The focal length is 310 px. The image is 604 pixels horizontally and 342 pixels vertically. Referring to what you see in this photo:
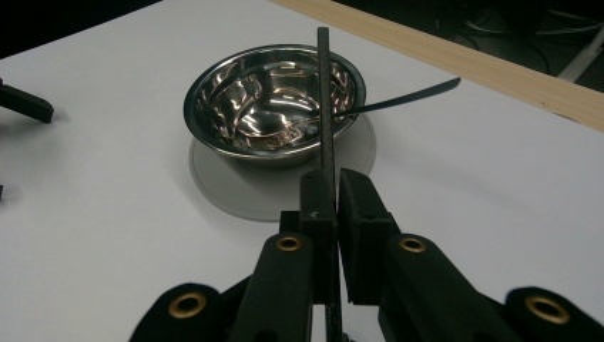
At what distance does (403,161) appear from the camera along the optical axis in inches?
9.91

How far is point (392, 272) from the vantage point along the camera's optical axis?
2.56 inches

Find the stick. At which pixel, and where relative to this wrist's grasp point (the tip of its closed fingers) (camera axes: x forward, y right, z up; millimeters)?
(325, 121), offset (5, 0, 25)

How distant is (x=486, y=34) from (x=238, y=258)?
77.03 inches

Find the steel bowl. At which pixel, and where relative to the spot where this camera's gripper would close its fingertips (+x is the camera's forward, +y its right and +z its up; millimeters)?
(275, 107), offset (171, -32, 64)

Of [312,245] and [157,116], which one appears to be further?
[157,116]

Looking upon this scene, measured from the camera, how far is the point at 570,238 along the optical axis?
0.201 meters

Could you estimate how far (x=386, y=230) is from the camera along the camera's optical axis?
72mm

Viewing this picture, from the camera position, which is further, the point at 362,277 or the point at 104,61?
the point at 104,61

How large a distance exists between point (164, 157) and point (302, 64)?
0.147 meters

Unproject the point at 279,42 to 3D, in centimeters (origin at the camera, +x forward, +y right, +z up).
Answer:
(38.6, -2.7, 16.1)

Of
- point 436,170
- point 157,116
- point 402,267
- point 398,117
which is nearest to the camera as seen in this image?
point 402,267

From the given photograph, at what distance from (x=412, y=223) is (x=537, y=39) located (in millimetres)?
1939

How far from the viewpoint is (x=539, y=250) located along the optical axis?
0.198 m

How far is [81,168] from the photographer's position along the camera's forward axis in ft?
0.881

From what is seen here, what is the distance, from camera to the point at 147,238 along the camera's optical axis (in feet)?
0.727

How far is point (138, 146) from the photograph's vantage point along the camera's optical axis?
282 mm

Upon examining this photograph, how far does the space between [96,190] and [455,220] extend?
0.914 feet

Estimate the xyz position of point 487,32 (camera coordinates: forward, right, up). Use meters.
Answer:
(1.631, 0.989, 0.737)
